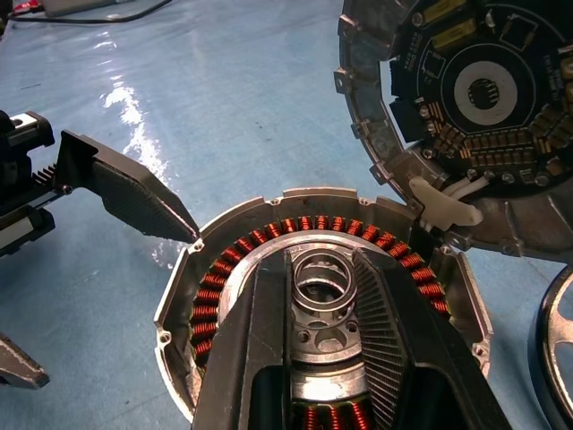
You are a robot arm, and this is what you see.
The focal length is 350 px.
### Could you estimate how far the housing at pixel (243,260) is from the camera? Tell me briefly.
It's roughly 124 millimetres from the lens.

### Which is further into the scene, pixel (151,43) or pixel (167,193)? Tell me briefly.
The more distant is pixel (151,43).

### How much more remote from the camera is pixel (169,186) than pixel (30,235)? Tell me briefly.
Around 58 millimetres, I think.

